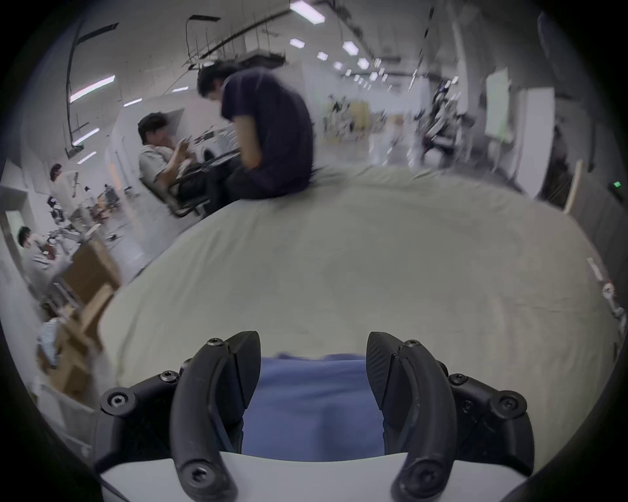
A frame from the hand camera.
From the lens, the point at (312, 278) is about 37 centimeters away.
The point at (241, 318) lies at roughly 31 centimeters from the camera.
Between the point at (226, 181) and the point at (231, 295), the one that comes first in depth is the point at (231, 295).
The point at (386, 231) is at a depth of 47 centimeters.
Along the camera's viewing axis, the point at (170, 296) is 36 centimeters out.
The camera is separated from the point at (404, 270) by 36 centimeters.
Between the point at (170, 296) and the point at (386, 231), the distance is 58 centimeters.
